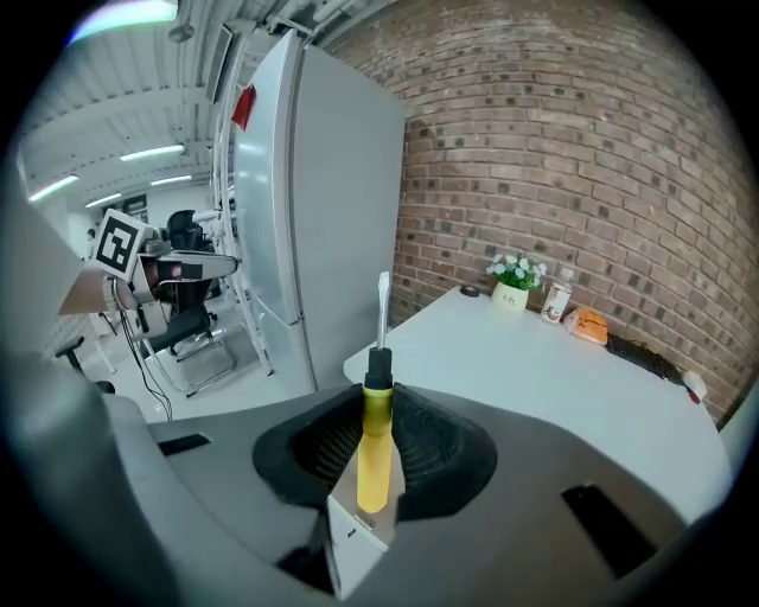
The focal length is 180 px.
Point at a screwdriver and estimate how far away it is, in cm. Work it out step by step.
Pixel: (374, 457)
Opposite edges: (363, 392), (392, 394)
Apparent span = sqrt((392 - 363)^2 + (394 - 392)^2) = 29 px
Physical span: about 1.7 cm
Depth = focal length * physical span / apparent span = 180 * 1.7 / 29 = 10.6 cm
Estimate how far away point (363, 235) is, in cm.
64.0
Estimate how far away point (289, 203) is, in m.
0.387
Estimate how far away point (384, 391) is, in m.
0.103
